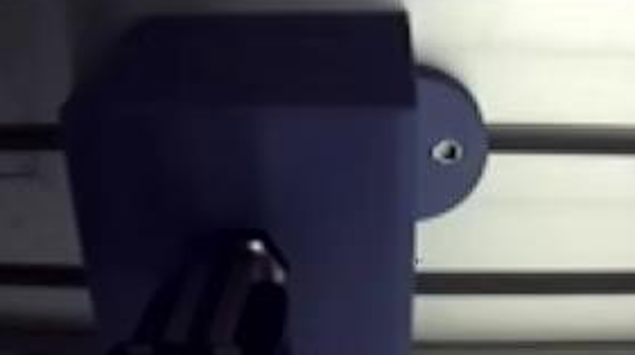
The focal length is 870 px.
As the crow flies, the surface at (197, 7) to the surface at (310, 344) is 10 cm.
As the crow flies, the surface at (403, 288) to the surface at (450, 10) is 8 cm.
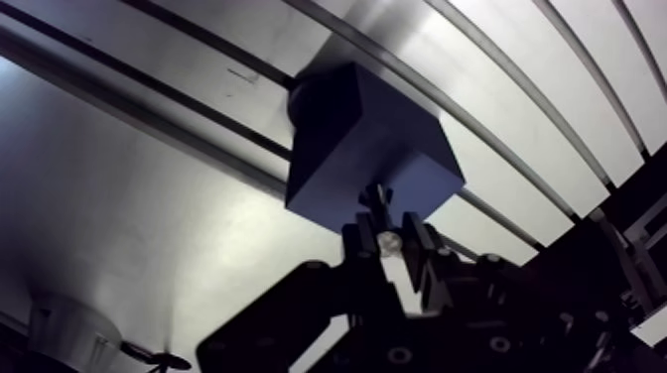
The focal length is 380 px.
As the crow flies, the surface at (480, 207) to the surface at (250, 88) is 22 cm.
As the crow flies, the surface at (76, 46) to the surface at (262, 154) is 17 cm.
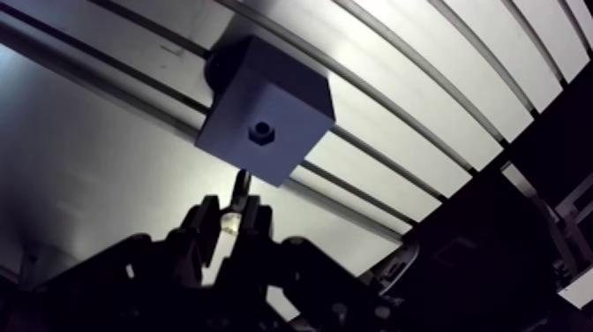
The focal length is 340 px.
As the crow flies, the surface at (349, 90) to the surface at (334, 55) is 4 cm.
As the crow flies, the surface at (104, 145) to the surface at (323, 107) is 23 cm.
